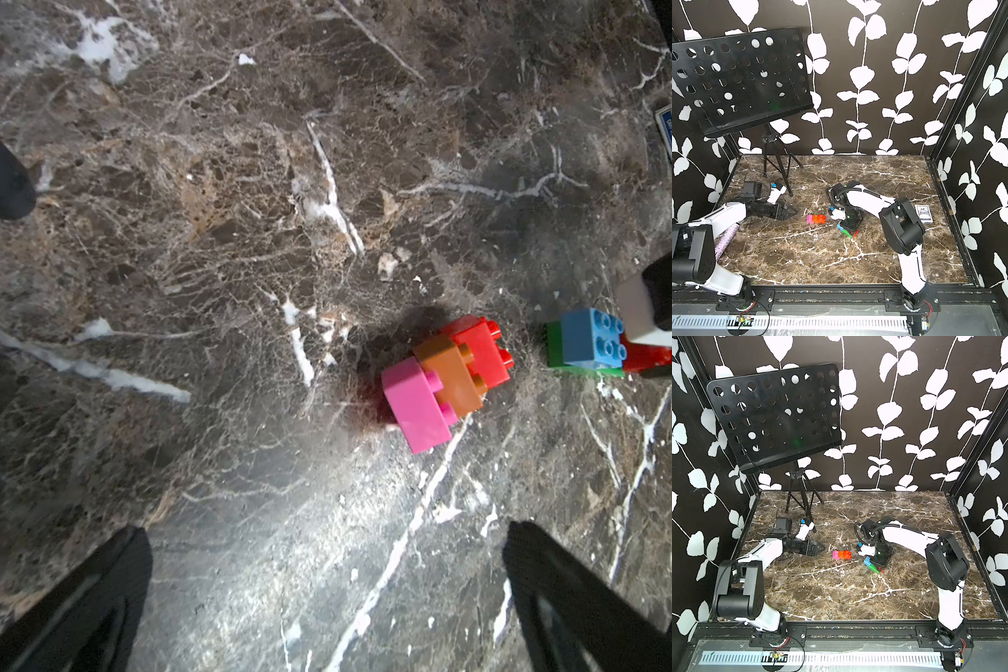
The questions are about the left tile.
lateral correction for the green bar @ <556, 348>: Right
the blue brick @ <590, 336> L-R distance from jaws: Right: 0.168 m
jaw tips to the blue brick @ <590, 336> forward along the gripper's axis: 0.145 m
